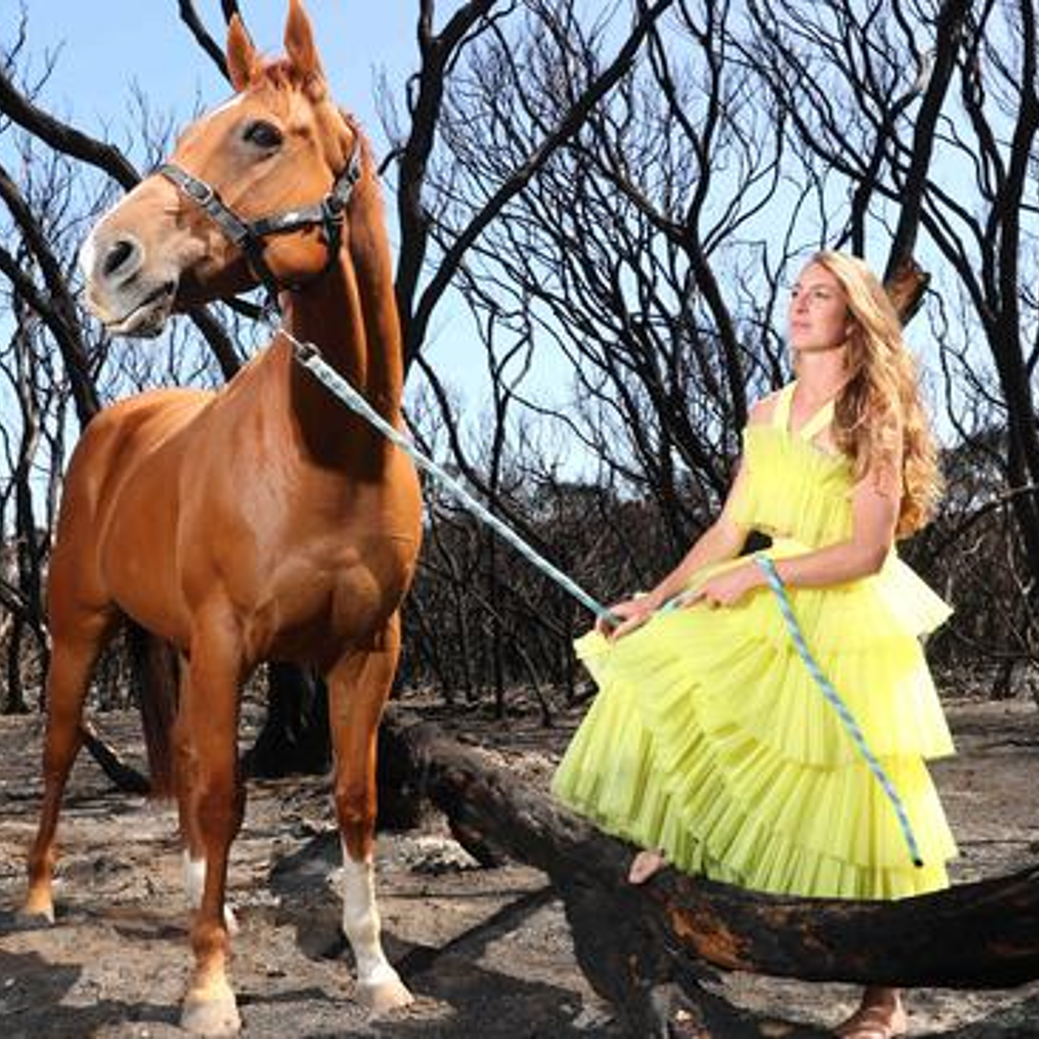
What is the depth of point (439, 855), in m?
4.891
